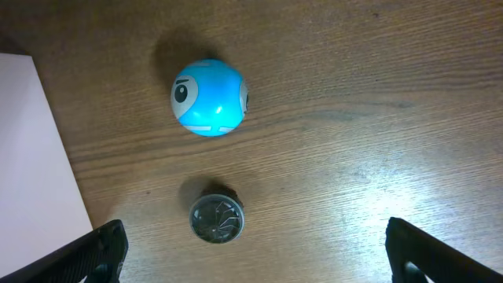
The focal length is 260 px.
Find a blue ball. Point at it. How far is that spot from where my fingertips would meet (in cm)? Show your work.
Where the fingertips would meet: pixel (248, 234), depth ≈ 9.5 cm
Blue ball: pixel (208, 90), depth ≈ 17.8 cm
Ahead = object depth − fingertip depth = 17.8 − 9.5 = 8.3 cm
Right of the fingertips ≈ -2.8 cm
Down from the fingertips ≈ -7.0 cm
Straight-line distance = √(ahead² + right² + down²) = √(8.3² + (-2.8)² + (-7.0)²) = 11.2 cm
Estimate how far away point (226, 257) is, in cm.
27.7
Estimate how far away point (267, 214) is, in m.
0.264
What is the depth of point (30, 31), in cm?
22.3
